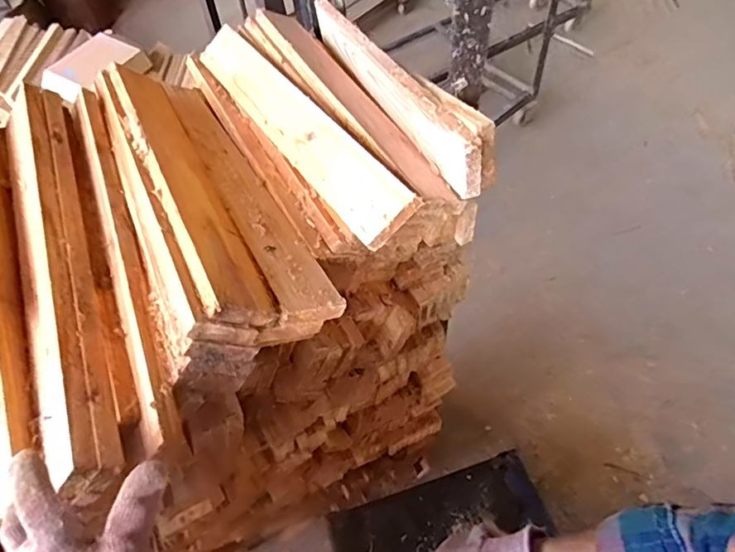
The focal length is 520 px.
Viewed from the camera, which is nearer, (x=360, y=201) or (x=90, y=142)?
(x=360, y=201)

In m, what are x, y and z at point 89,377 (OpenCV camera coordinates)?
(-0.243, 0.089, 0.452)

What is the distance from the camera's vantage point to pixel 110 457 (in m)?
0.419

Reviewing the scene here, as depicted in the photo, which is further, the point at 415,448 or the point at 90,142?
the point at 415,448

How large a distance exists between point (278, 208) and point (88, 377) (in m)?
0.286

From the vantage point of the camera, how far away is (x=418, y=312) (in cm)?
74.1

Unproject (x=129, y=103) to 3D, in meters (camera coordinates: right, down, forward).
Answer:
(-0.301, -0.218, 0.652)

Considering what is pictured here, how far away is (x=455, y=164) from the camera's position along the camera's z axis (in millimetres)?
553

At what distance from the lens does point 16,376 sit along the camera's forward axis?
0.476 metres

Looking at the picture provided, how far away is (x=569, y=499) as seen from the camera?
6.181 feet

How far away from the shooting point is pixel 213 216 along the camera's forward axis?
0.554 m

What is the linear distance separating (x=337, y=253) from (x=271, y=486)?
0.664 meters

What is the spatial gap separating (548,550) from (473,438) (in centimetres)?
164.0

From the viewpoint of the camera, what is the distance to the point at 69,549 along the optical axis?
1.013 feet

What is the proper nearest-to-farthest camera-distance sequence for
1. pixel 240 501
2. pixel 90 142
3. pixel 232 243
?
pixel 232 243 → pixel 90 142 → pixel 240 501

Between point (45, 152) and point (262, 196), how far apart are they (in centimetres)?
24.6

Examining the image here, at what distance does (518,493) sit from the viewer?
1.203 metres

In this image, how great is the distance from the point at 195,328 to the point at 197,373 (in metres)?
0.051

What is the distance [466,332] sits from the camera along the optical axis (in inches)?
86.79

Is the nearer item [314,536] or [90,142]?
[90,142]

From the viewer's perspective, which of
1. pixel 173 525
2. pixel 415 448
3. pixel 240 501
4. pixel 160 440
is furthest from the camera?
pixel 415 448

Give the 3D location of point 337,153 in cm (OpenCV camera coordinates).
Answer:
(-3.5, -14.3, 60.3)

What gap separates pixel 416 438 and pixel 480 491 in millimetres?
213
